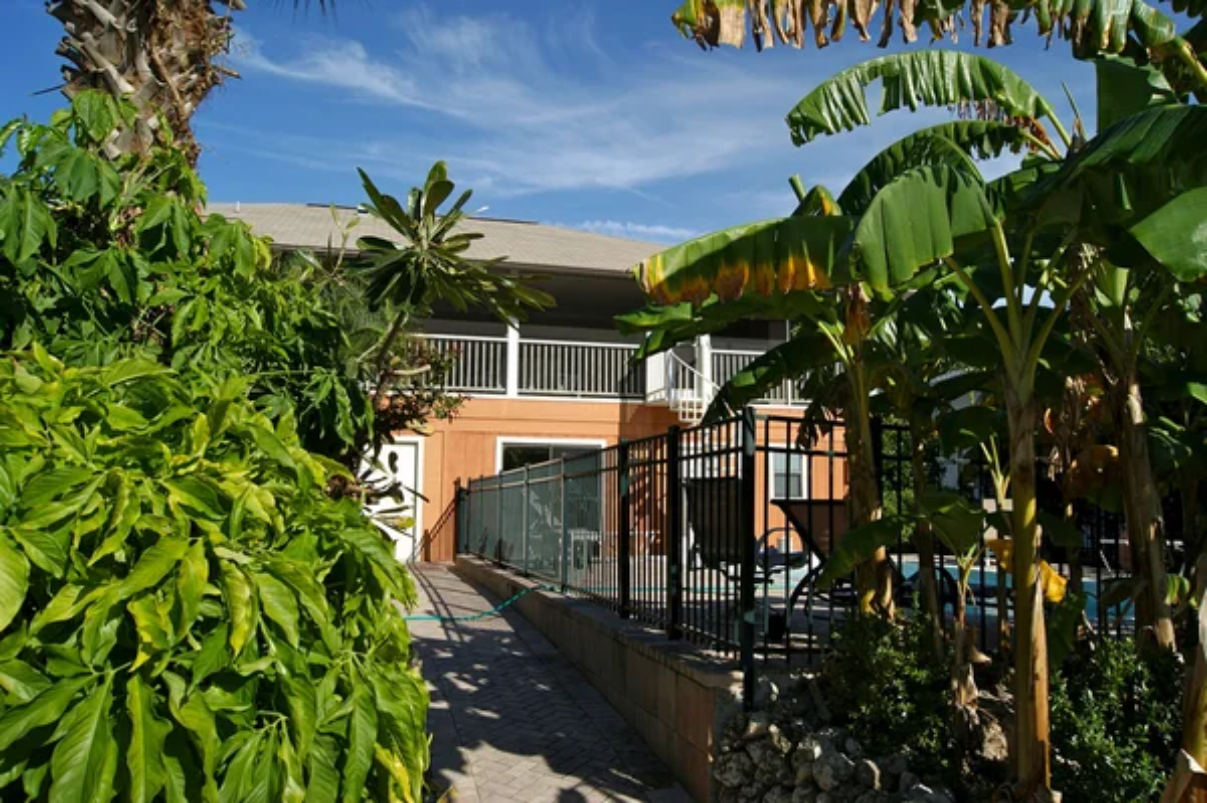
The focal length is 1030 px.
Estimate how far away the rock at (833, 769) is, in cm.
508.6
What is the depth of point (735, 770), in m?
5.59
